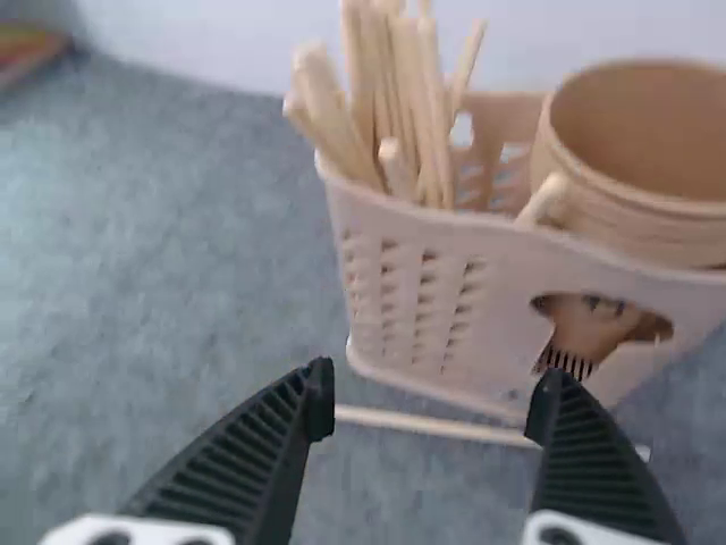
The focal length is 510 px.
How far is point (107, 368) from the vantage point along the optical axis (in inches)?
11.45

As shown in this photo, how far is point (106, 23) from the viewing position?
1.494 feet

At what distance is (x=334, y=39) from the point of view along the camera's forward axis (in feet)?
1.255

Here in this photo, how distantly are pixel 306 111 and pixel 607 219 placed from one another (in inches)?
3.64

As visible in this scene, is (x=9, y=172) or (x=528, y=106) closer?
(x=528, y=106)

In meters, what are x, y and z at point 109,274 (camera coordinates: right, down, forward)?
(-0.170, 0.001, 0.329)

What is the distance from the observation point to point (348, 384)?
0.286m

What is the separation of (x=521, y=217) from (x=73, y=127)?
0.401 meters

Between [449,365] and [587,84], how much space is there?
0.457 feet

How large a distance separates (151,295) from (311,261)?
0.101 metres

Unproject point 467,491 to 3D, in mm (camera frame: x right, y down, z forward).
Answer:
(46, 108, 254)

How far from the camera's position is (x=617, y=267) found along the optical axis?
0.151 metres

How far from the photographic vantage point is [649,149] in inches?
7.15

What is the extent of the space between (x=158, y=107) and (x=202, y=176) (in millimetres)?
100

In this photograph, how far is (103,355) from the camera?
0.968 ft

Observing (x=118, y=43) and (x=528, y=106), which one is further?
(x=118, y=43)

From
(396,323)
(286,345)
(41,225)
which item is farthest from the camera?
(41,225)

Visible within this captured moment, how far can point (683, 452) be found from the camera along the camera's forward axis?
0.871 feet

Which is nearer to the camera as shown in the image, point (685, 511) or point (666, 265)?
point (666, 265)

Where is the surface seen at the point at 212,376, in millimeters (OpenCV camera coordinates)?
(-91, 58, 289)

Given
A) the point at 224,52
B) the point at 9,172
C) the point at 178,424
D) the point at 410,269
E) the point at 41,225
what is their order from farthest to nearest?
the point at 224,52 → the point at 9,172 → the point at 41,225 → the point at 178,424 → the point at 410,269

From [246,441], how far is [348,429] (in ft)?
0.611

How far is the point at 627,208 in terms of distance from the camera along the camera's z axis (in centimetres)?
13.5
